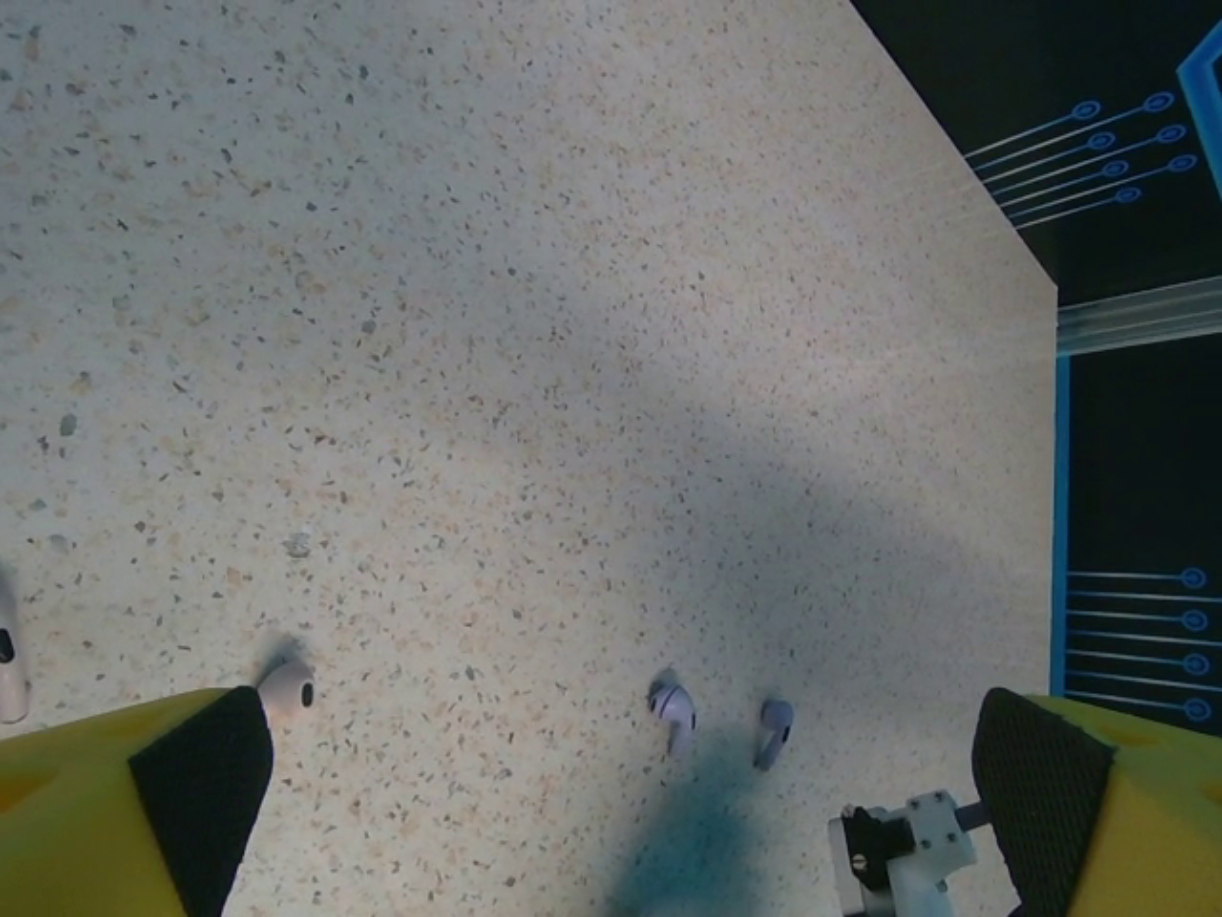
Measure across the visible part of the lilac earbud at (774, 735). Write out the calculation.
True size ≈ 3.2 cm
Opposite edges: (770, 769), (779, 701)
Size in pixels = √((779 − 770)² + (769 − 701)²) = 69 px
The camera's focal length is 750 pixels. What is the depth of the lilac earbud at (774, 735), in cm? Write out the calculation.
Depth = focal length × true size ÷ size in pixels = 750 × 3.2 ÷ 69 = 34.8 cm
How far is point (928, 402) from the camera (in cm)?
50.8
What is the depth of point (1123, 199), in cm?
60.2
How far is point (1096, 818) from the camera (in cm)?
7.2
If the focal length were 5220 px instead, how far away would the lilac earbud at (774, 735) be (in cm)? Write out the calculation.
Depth = focal length × true size ÷ size in pixels = 5220 × 3.2 ÷ 69 = 242.1 cm
